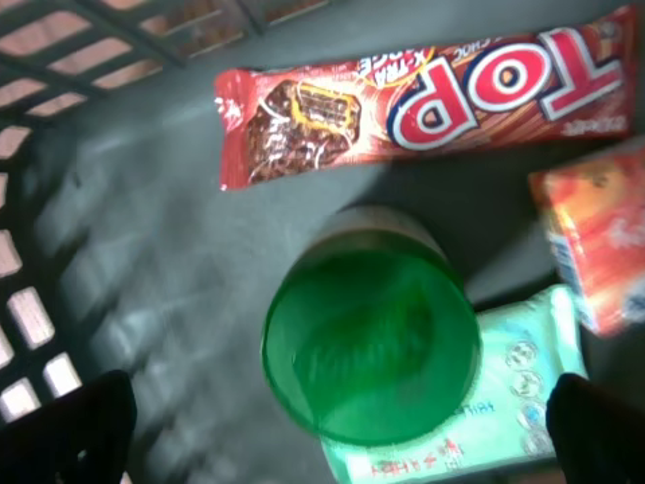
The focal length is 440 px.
The chocolate bar at (429, 101) is how far from the camera? 177 mm
If I'm looking through this camera, how far away is the surface at (491, 73)? 172 mm
For this image, determine the depth of the wipes pack at (523, 363). 187 mm
What is the distance between the surface at (278, 234) and the chocolate bar at (429, 101), measured point to point? 91 mm
How far away from the viewer does the surface at (417, 335) sit? 124 mm
What's the depth of the green-lidded jar at (368, 343) in this frame? 126 mm
Which one is more distant from the lens: the orange carton at (630, 229) or the surface at (116, 332)? The surface at (116, 332)
